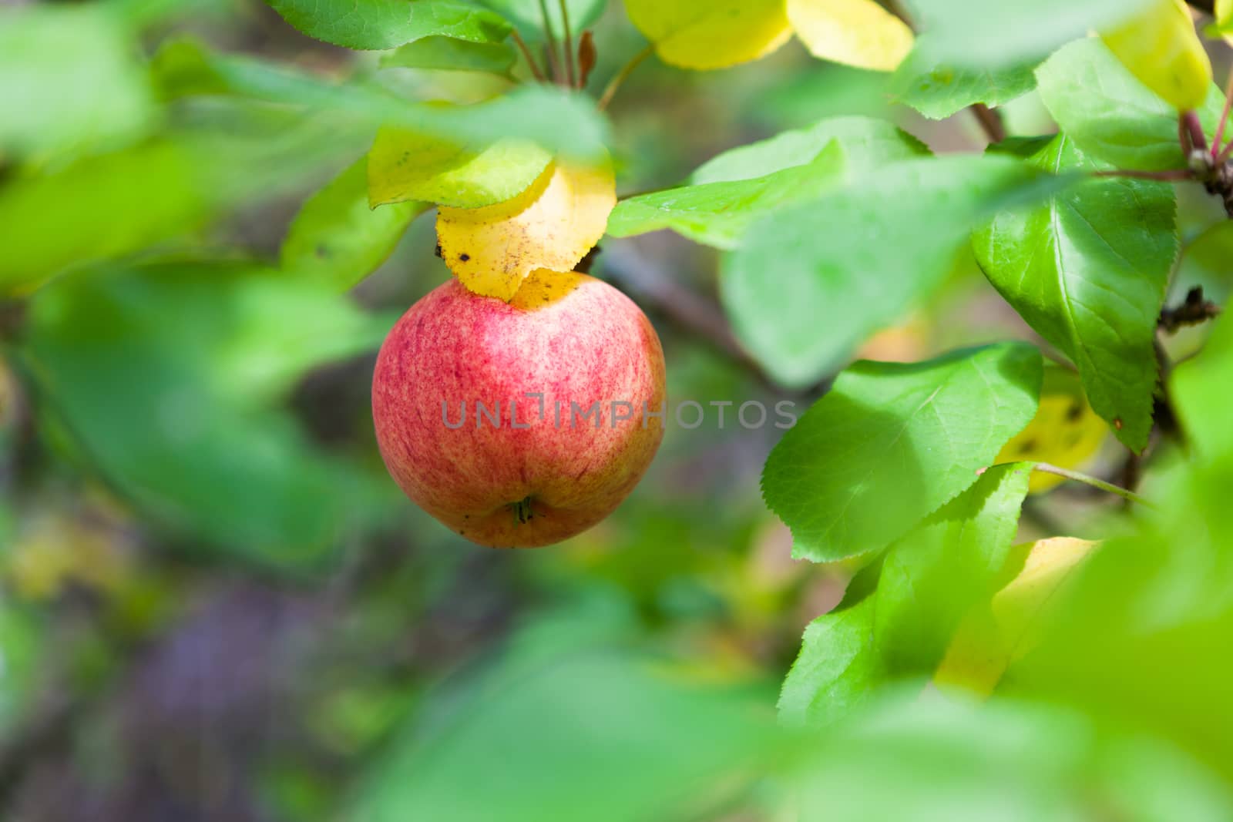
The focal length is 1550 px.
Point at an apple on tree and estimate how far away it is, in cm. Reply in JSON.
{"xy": [533, 400], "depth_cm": 34.2}
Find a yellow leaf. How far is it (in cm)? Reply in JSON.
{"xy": [449, 170], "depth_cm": 33.3}
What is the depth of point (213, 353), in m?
0.283
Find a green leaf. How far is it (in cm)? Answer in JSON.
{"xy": [382, 107], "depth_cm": 26.0}
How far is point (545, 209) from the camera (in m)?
0.345
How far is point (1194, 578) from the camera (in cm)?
23.4
